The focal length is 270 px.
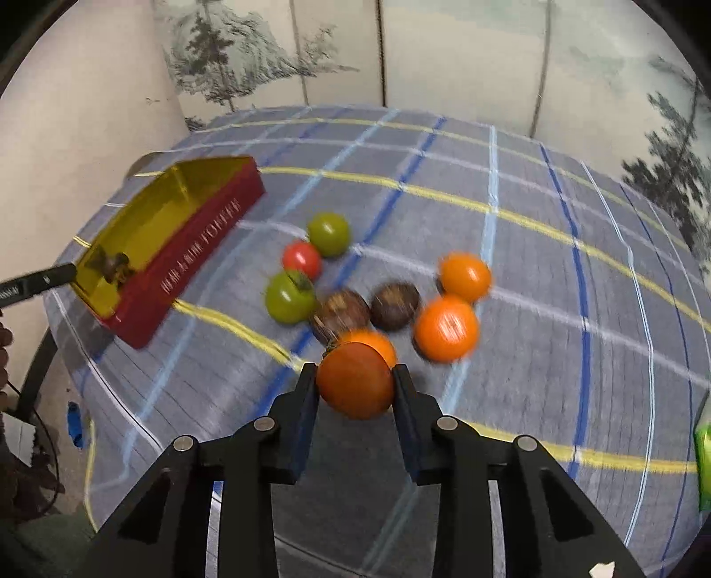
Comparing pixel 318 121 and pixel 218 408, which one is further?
pixel 318 121

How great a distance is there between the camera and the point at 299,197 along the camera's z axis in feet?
0.935

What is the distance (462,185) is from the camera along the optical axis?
0.929 feet

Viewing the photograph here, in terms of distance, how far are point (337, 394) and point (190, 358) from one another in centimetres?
14.4

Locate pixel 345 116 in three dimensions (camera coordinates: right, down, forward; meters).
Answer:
(-0.018, -0.377, 0.461)

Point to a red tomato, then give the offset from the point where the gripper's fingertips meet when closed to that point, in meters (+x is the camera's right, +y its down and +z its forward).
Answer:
[302, 259], offset (-0.038, -0.067, 0.066)

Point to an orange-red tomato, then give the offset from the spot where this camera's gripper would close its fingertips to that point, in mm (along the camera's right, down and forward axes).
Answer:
(356, 383), offset (0, -7, -32)

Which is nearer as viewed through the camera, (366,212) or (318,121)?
(366,212)

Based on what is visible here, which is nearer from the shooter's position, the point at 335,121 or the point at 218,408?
the point at 218,408

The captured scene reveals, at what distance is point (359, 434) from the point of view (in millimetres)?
146

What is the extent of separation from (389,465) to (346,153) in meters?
0.369

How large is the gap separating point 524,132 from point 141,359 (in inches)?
39.91

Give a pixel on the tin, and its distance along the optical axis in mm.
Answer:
[200, 231], 221 mm

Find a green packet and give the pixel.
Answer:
(703, 463)

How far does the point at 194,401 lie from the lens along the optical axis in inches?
6.23

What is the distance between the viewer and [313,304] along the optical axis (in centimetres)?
17.8

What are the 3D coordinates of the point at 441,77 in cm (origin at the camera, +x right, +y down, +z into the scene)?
(26.5, -68.4, 58.7)

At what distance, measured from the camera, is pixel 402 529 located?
0.110m

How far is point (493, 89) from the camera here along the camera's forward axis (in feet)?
1.788

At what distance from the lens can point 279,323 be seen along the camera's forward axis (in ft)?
0.624

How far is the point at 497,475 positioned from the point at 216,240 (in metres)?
0.282
